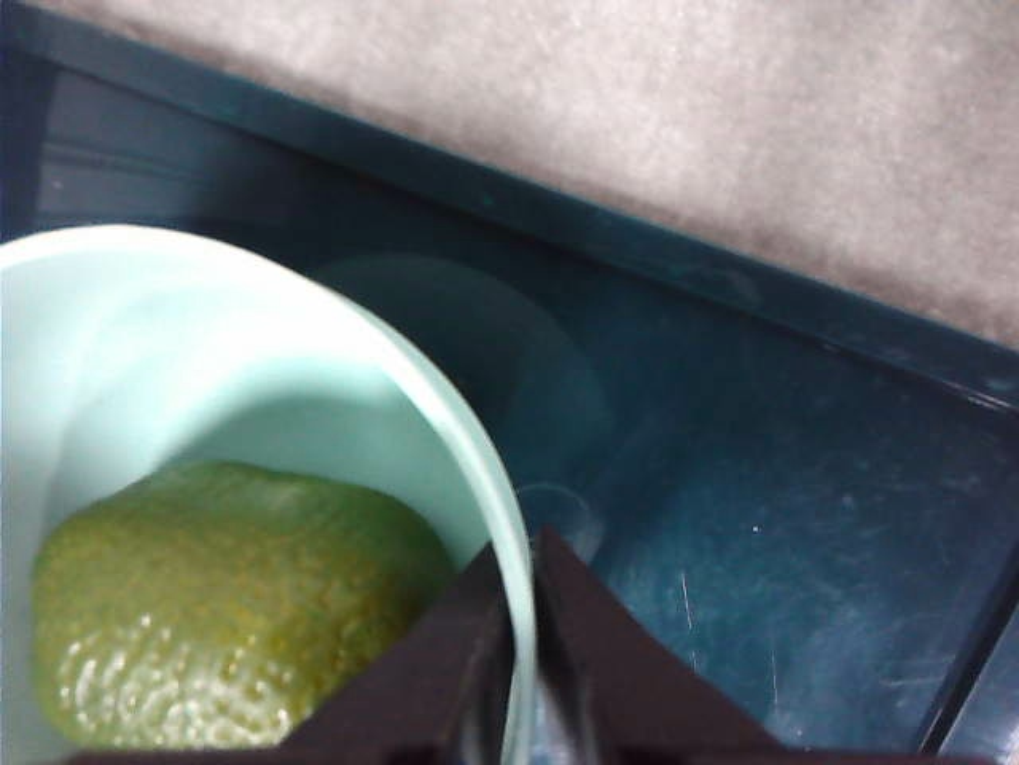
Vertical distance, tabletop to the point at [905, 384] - 0.0 cm
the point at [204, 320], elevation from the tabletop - 2.7 cm
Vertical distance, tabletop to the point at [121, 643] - 5.0 cm
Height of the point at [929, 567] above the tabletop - 0.0 cm
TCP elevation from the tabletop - 2.4 cm
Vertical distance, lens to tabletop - 14.2 cm
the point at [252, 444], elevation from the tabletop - 1.6 cm
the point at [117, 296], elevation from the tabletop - 3.7 cm
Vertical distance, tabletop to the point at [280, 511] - 2.8 cm
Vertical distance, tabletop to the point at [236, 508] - 2.9 cm
